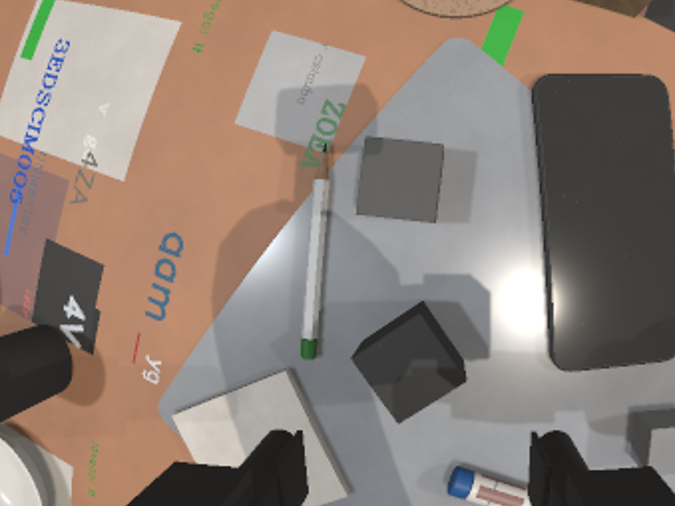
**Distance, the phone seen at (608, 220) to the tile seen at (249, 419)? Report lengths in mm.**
224 millimetres

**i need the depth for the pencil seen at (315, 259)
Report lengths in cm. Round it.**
27 centimetres

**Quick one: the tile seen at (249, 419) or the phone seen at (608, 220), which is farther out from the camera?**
the tile

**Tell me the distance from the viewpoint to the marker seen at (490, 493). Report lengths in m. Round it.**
0.25 metres

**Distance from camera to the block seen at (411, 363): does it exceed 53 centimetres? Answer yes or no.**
no

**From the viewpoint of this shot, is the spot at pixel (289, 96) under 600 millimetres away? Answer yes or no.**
yes

